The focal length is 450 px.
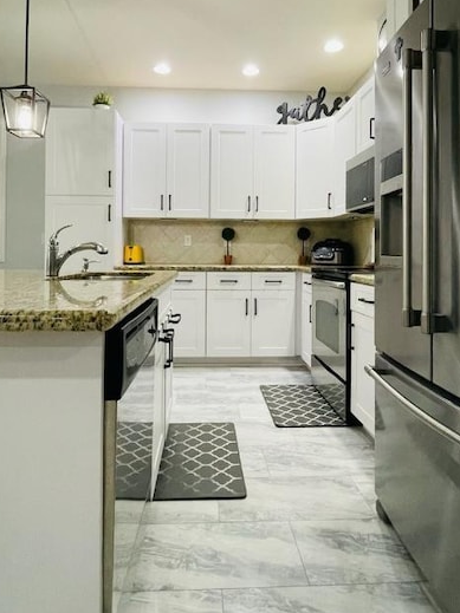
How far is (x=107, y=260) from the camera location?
13.7 feet

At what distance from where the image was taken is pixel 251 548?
68.5 inches

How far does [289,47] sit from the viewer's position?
3.69m

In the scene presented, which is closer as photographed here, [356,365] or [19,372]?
[19,372]

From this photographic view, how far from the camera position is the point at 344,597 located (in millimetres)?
1512

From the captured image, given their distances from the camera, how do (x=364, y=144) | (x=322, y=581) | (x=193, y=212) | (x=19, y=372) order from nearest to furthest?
(x=19, y=372), (x=322, y=581), (x=364, y=144), (x=193, y=212)

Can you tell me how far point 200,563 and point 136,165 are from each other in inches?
143

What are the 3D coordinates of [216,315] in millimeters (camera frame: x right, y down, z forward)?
(-130, 63, 4337)

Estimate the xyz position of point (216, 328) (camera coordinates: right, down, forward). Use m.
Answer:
(-0.13, 0.19, 4.35)

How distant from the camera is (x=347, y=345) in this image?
113 inches

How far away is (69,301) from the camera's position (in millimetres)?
1057

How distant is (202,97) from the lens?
15.2 ft

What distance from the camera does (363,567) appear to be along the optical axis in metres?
1.65

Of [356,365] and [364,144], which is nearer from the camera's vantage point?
[356,365]

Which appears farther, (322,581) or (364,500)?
(364,500)

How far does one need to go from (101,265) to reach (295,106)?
270cm

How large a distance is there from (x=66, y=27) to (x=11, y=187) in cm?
188

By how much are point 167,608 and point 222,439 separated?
1249 mm

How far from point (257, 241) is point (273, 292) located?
80cm

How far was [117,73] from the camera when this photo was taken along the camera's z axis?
4238 mm

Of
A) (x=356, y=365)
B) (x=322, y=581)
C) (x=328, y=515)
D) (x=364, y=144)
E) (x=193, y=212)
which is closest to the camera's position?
(x=322, y=581)

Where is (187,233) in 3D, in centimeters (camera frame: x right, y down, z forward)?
(-47, -83, 483)

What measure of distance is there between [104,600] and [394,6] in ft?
7.57
